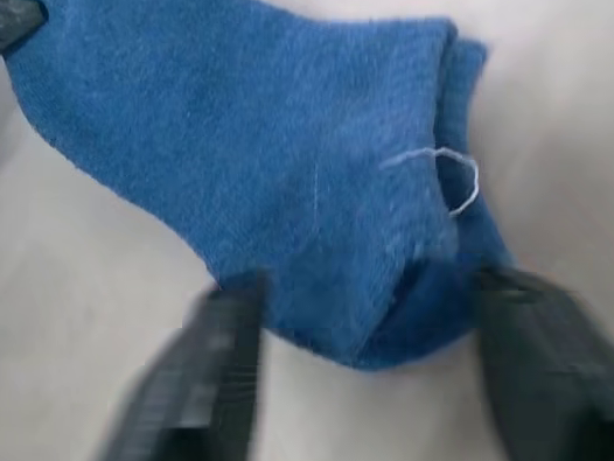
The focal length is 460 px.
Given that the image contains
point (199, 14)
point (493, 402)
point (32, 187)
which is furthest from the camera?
point (32, 187)

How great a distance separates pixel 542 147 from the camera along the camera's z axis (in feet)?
0.38

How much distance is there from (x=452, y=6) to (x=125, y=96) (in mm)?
108

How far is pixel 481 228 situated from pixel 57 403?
0.501 feet

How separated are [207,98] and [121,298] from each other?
7.5 centimetres

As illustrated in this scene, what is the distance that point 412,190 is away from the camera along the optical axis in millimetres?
92

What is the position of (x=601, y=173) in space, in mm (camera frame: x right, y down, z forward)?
(72, -14, 107)

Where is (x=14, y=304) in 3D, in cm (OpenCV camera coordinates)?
(-11.6, 2.9, 18.5)

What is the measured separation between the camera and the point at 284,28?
14.4 centimetres

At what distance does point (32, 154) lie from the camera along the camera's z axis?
209 millimetres

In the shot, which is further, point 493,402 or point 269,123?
point 269,123

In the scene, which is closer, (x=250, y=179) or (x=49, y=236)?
(x=250, y=179)

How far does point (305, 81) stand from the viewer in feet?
0.44

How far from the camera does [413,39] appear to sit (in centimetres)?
11.7

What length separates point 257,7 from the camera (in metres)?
0.15

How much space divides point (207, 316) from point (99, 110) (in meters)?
0.11

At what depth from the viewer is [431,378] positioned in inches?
4.16

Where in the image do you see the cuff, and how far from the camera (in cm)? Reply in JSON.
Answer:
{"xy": [424, 246], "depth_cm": 8.6}
